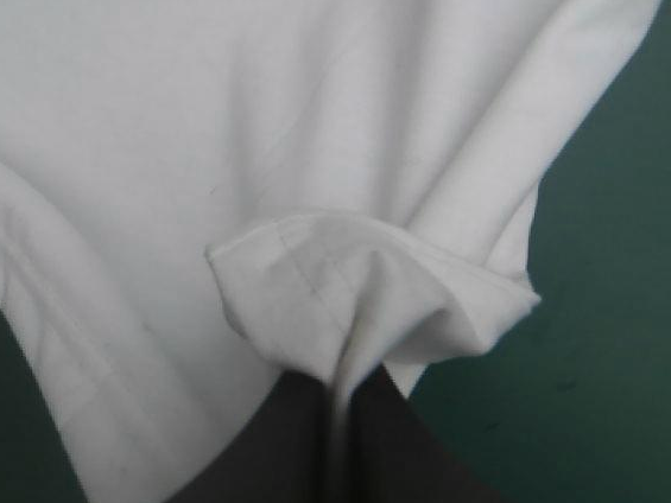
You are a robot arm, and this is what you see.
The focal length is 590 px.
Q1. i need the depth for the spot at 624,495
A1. approx. 0.223 meters

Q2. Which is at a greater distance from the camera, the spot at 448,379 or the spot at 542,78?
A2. the spot at 448,379

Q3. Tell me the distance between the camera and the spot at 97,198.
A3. approx. 0.234 meters

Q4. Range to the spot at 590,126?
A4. approx. 0.208 meters

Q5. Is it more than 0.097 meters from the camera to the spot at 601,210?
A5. yes

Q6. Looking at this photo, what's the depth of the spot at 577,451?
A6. approx. 0.223 meters

